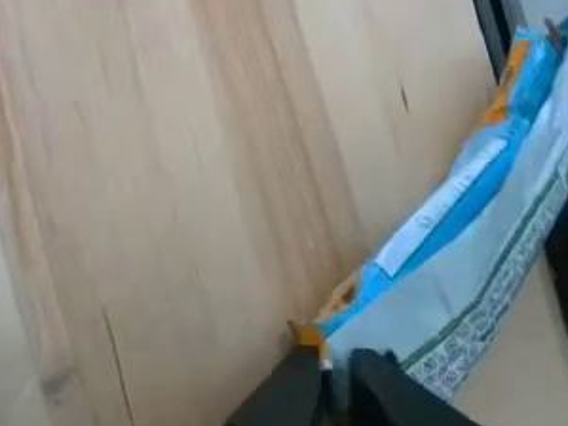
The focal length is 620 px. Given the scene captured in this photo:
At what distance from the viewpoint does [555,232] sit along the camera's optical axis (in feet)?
0.545

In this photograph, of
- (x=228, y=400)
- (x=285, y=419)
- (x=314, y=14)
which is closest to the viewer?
(x=285, y=419)

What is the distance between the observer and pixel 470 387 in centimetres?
13.4

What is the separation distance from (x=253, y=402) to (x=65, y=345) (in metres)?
0.028

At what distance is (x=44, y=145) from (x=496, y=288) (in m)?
0.091

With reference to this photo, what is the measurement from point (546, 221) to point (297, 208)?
0.207 feet

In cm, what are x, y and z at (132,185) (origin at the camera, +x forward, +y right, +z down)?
(9.9, -2.4, -0.4)

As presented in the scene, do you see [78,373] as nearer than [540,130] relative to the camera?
Yes

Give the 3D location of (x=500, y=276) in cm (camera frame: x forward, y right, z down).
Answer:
(12.9, 4.6, 1.4)

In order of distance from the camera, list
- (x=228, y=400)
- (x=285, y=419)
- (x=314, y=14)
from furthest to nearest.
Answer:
(x=314, y=14)
(x=228, y=400)
(x=285, y=419)

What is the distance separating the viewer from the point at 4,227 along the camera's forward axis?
8.5 cm

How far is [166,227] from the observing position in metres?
0.100

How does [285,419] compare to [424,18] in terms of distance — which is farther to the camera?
[424,18]

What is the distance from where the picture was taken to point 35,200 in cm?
8.9

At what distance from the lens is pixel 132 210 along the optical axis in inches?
3.85

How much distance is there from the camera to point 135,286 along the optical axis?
9.5 cm

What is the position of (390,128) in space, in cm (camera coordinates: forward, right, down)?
(14.0, 2.4, -1.9)

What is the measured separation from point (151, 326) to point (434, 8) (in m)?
0.113

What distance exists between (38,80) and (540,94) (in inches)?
4.34

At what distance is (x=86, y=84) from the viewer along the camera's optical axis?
3.88 inches

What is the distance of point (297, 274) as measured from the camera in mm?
114

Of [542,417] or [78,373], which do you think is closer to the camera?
[78,373]

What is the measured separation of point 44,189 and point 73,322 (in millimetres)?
20
